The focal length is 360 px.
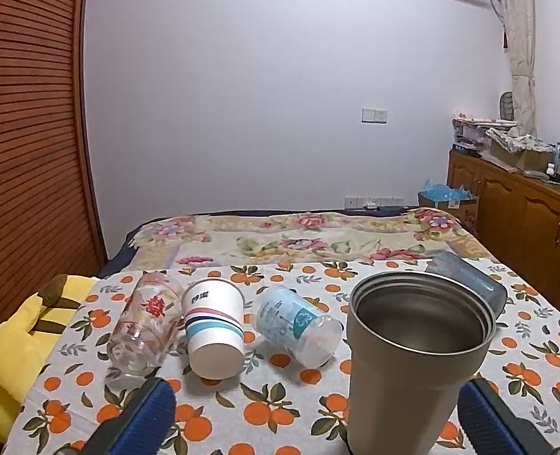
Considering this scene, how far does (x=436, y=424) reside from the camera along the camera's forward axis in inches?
7.11

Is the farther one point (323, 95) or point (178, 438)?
point (323, 95)

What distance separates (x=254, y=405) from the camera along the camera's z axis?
280mm

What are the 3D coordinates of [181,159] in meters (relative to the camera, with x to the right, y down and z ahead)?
(-0.636, -0.449, 2.196)

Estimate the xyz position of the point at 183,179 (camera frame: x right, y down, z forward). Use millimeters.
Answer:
(-629, -320, 2242)

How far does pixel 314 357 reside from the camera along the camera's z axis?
316 mm

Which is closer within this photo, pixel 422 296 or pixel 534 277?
pixel 422 296

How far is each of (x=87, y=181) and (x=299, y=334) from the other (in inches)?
47.10

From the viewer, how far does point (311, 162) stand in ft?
7.49

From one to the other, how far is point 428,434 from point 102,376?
12.03 inches

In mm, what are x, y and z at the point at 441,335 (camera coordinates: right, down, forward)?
(111, 73, 219)

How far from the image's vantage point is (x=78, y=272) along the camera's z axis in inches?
42.90

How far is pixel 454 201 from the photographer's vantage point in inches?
76.03

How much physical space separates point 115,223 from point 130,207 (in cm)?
17.2

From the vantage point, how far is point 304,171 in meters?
2.30

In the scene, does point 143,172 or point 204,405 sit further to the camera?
point 143,172

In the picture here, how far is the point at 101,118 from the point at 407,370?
2.39 m

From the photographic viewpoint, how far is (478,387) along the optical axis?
0.293 feet

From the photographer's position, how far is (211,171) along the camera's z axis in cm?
224.2

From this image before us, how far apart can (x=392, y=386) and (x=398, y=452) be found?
0.241ft

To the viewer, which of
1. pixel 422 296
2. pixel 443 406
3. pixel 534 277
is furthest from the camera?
pixel 534 277

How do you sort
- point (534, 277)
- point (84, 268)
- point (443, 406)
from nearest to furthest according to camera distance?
1. point (443, 406)
2. point (84, 268)
3. point (534, 277)

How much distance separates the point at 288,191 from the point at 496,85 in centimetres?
175.4
